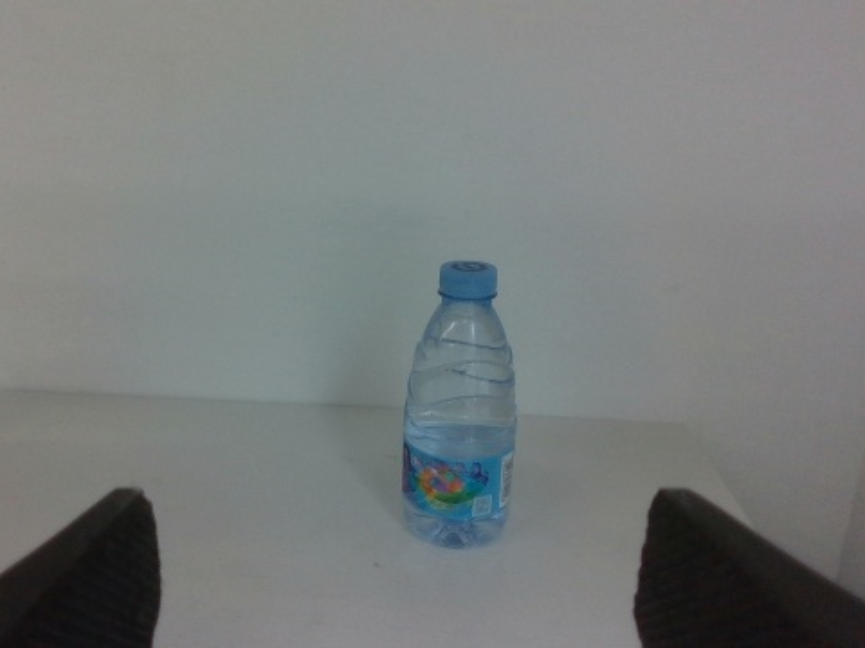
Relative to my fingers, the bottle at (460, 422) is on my right.
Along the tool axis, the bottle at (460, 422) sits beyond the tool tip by 311 millimeters.
